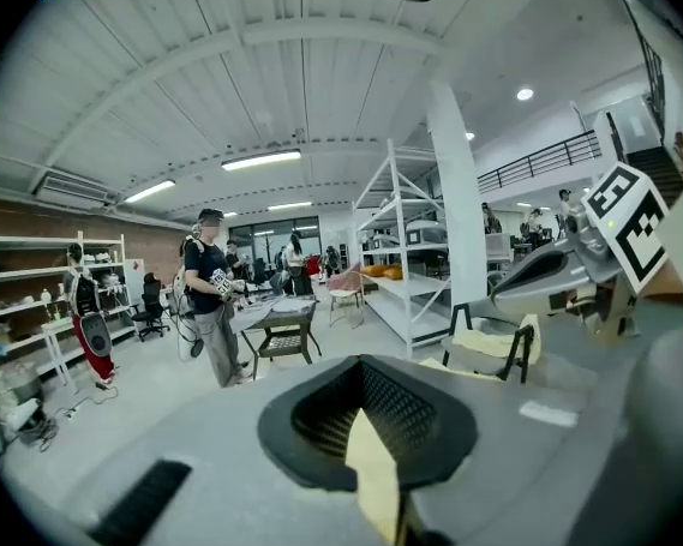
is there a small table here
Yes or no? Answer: Yes
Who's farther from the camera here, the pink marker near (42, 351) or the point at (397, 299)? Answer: No pink marker in view
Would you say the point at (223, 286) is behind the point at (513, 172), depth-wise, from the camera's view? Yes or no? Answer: No
